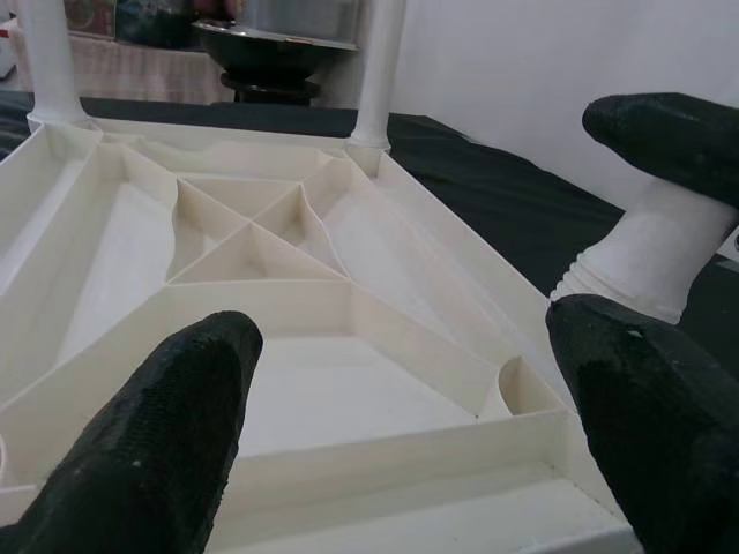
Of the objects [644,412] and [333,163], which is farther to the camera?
[333,163]

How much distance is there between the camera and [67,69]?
41.8 cm

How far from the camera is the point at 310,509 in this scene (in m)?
0.159

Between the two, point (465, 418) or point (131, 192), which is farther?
point (131, 192)

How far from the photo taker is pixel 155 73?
120.9 cm

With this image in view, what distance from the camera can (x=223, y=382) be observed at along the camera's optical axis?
8.0 centimetres

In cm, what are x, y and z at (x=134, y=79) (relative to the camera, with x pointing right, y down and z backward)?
(-62.4, -50.8, -119.5)

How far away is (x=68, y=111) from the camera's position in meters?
0.417

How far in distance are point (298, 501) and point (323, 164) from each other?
372 mm

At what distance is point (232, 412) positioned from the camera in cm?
8.4

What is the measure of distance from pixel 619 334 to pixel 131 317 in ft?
0.596

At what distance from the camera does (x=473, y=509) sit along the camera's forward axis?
17.1cm

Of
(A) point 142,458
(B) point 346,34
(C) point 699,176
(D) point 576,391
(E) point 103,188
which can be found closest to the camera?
(A) point 142,458

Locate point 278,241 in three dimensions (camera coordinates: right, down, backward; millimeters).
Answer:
(-60, -21, -289)

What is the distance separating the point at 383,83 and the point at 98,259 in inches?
14.98

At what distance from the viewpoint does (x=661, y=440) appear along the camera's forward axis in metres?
0.067

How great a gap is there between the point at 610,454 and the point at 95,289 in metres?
0.264

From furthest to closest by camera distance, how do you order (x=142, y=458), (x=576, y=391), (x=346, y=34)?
(x=346, y=34)
(x=576, y=391)
(x=142, y=458)

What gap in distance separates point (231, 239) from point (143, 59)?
1.154m

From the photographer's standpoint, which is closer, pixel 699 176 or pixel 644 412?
pixel 644 412

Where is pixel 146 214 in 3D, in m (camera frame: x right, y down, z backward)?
(-0.171, -0.046, -0.345)

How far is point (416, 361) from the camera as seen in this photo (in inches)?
9.55

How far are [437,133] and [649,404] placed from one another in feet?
2.691
